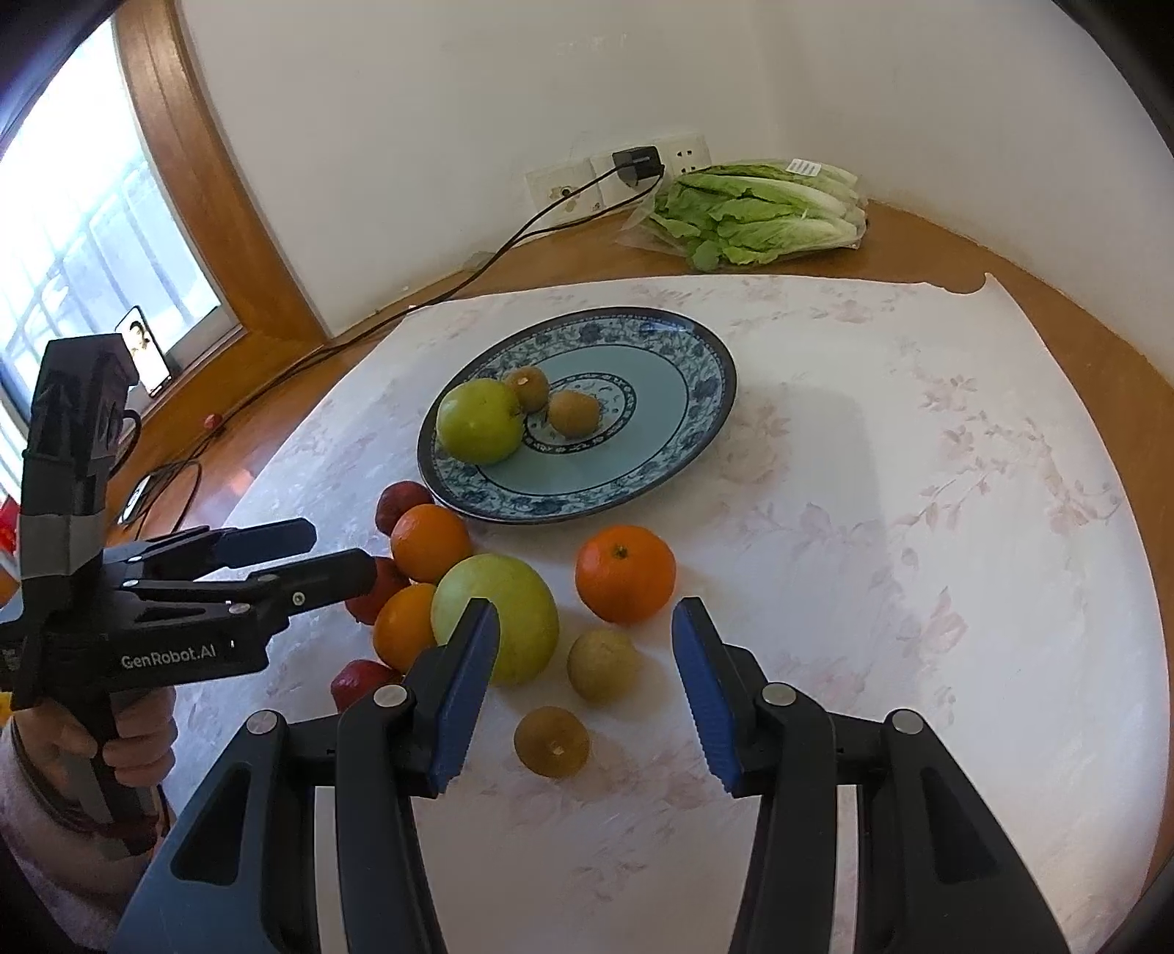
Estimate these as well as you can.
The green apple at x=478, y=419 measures 0.043 meters across.
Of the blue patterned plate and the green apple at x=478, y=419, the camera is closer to the green apple.
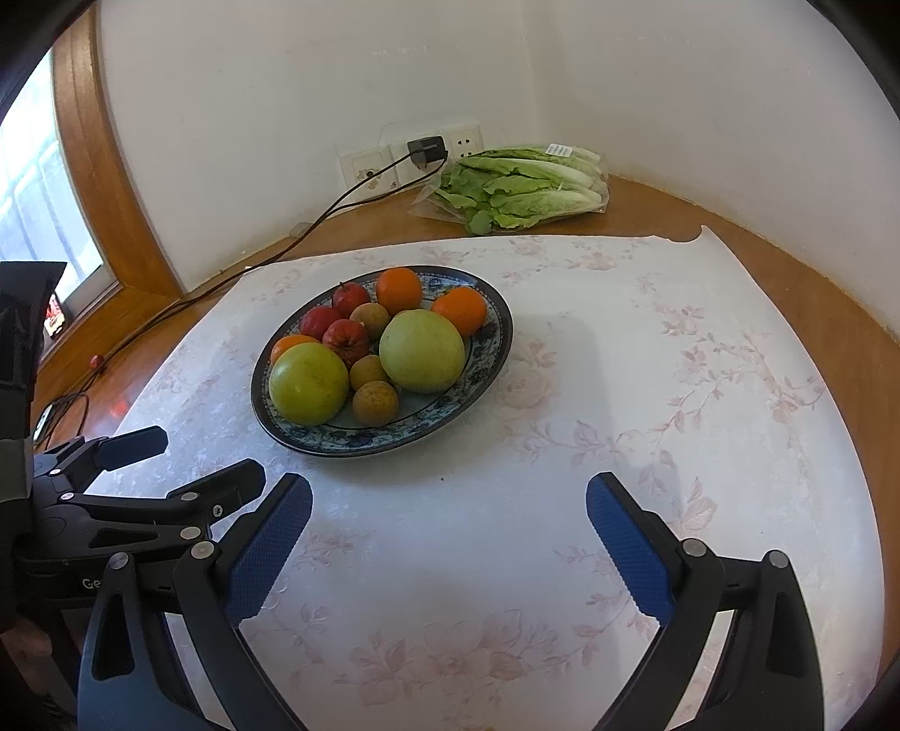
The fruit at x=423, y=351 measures 0.045 meters across.
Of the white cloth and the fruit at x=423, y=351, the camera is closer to the white cloth.
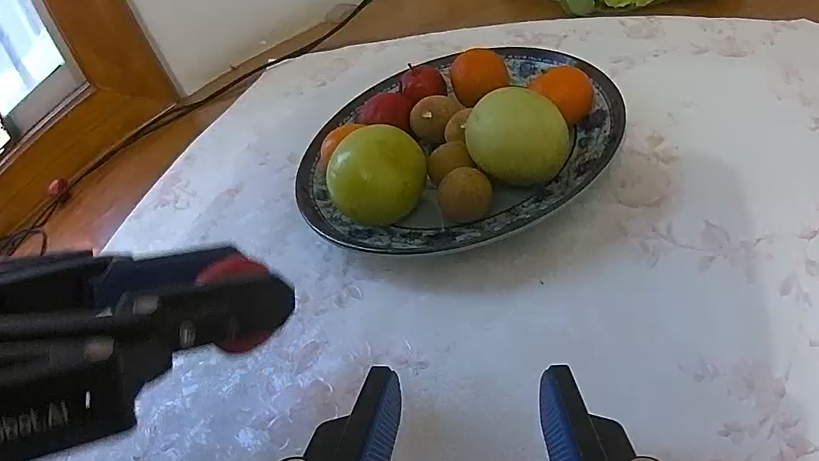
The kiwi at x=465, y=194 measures 0.024 meters across.
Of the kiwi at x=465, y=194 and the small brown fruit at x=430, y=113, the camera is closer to the kiwi.
